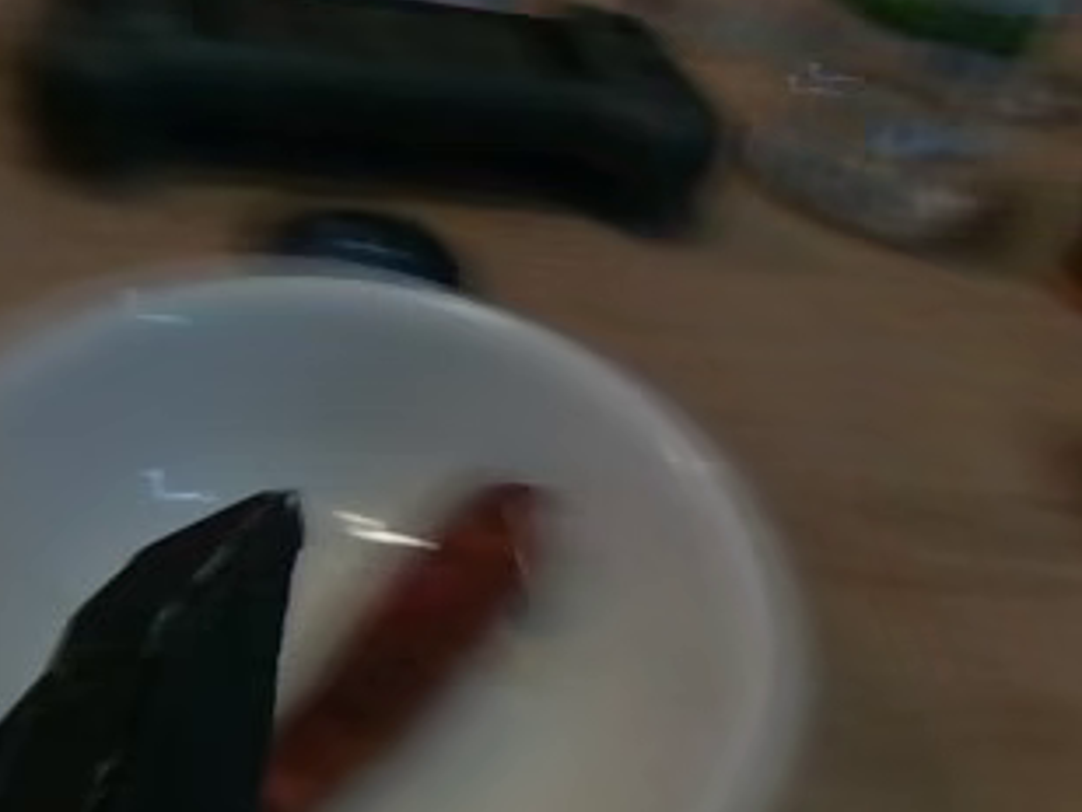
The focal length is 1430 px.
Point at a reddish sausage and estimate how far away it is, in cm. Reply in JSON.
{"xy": [397, 656], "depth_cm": 25.3}
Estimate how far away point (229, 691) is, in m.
0.091
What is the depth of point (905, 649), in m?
0.308
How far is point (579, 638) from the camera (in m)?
0.275
